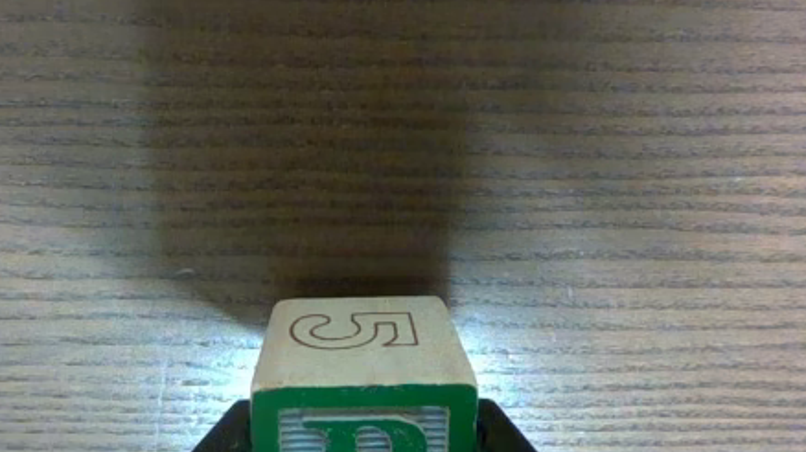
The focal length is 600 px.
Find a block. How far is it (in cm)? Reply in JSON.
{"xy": [367, 394], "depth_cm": 7.5}
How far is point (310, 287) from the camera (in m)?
0.110
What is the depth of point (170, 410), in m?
0.117
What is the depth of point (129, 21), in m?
0.095
